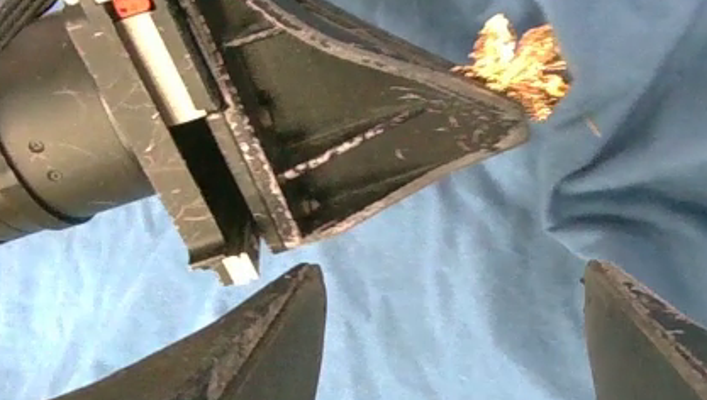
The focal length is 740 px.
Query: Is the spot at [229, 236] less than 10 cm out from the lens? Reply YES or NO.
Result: NO
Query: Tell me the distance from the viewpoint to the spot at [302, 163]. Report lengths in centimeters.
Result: Looks like 20.8 cm.
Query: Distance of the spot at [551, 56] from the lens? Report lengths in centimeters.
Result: I'd say 22.9 cm.
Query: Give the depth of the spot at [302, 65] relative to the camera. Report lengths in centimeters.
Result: About 19.5 cm.
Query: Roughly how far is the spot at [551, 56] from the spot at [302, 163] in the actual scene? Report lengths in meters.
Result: It comes to 0.088 m.
